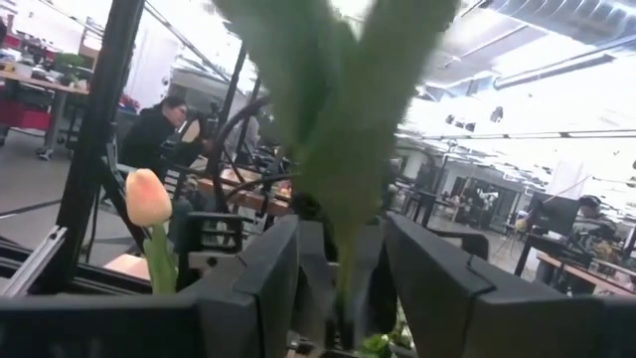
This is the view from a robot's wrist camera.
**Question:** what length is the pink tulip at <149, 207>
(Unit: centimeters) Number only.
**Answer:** 4.4

